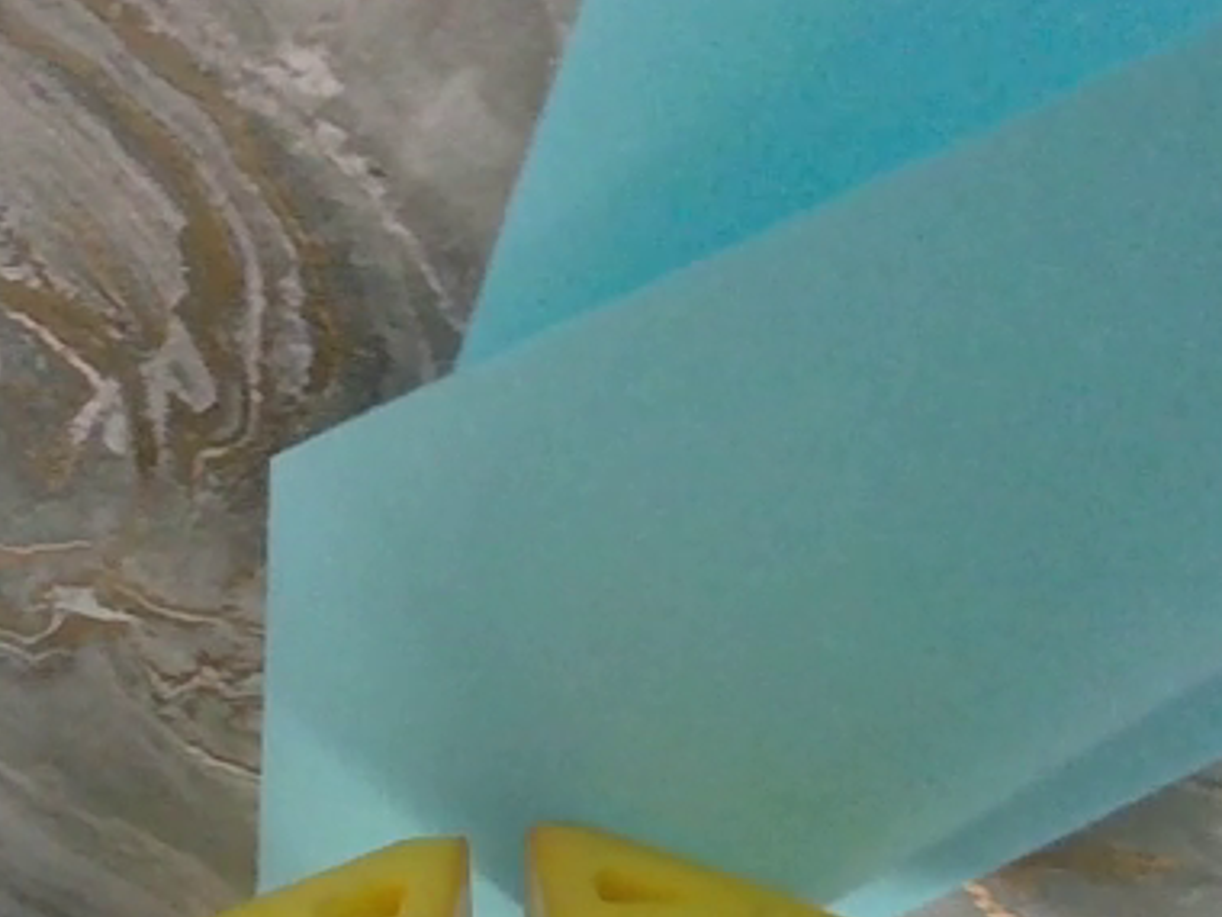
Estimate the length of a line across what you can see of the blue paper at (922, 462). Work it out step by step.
Actual size ≈ 4.8 cm
Edges: (804, 213), (1091, 818)
Size in the image = sqrt((1091 - 804)^2 + (818 - 213)^2) = 670 px
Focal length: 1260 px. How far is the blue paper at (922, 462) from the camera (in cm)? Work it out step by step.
Distance = focal length * actual size / size in the image = 1260 * 4.8 / 670 = 9.0 cm
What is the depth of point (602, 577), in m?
0.099
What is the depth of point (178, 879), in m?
0.141
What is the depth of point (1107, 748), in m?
0.086
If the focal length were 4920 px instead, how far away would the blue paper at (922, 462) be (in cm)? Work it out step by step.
Distance = focal length * actual size / size in the image = 4920 * 4.8 / 670 = 35.2 cm
